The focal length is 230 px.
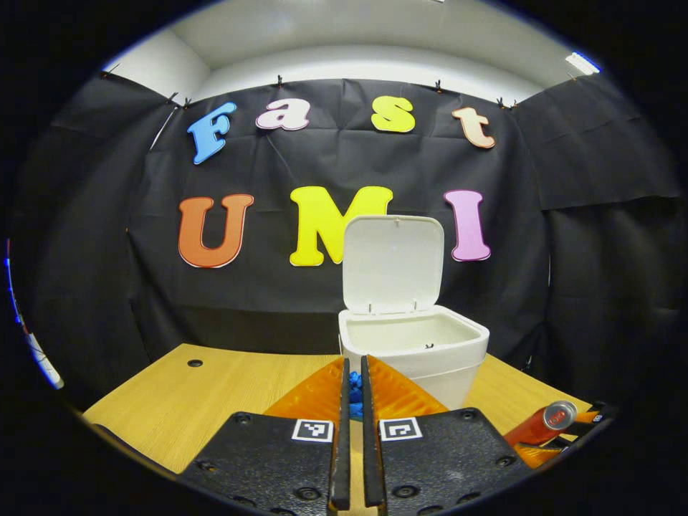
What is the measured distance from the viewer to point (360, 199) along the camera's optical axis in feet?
2.386

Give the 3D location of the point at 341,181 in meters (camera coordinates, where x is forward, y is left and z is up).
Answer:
(0.726, 0.011, 0.289)

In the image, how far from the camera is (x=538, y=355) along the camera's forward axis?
1.967 ft

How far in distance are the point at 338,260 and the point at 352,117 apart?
635 mm

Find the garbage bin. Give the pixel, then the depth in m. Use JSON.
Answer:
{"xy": [412, 350], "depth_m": 0.196}

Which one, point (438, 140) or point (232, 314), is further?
point (438, 140)

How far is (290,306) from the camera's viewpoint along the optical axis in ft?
2.181

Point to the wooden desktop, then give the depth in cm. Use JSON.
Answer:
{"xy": [202, 401], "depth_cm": 33.8}

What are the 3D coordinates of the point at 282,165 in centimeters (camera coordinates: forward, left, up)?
(70.5, 21.1, 35.5)

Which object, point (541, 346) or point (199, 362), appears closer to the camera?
point (199, 362)

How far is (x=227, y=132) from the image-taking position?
2.233ft

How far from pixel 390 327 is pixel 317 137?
742 mm

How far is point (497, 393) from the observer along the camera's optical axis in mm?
355

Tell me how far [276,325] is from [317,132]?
764 millimetres

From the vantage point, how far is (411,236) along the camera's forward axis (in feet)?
1.227

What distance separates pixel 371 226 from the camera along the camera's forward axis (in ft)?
1.209

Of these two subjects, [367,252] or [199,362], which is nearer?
[367,252]

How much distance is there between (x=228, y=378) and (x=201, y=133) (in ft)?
3.231

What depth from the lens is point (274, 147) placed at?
2.303ft
